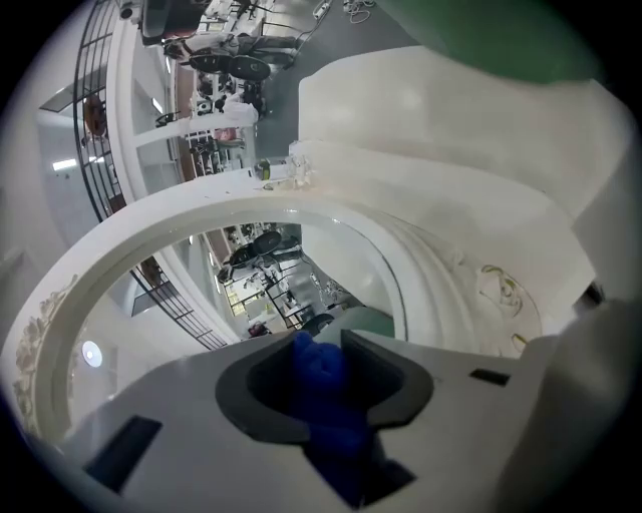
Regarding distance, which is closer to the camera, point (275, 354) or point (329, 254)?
point (275, 354)

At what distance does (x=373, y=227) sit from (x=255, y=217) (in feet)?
0.866

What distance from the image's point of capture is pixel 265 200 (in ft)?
1.029

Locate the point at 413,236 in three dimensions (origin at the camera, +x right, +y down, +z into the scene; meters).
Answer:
(0.138, -0.029, 0.204)

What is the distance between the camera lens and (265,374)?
65mm

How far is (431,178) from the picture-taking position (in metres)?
0.209

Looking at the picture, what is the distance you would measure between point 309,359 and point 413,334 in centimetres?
9.6

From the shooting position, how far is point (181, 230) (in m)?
0.268

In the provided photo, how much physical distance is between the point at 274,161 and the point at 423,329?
0.455 m

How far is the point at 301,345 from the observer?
0.307ft

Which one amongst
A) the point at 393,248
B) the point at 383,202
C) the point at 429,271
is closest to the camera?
the point at 429,271

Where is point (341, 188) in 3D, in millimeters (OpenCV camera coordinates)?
(54, -177, 375)

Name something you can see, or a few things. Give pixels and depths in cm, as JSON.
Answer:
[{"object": "cloth", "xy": [323, 387], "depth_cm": 7.4}]

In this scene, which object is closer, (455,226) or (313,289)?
(455,226)

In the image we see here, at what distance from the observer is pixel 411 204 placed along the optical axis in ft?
0.840

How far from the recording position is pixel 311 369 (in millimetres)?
80

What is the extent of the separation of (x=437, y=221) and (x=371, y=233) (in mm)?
130

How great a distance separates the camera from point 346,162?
13.15 inches
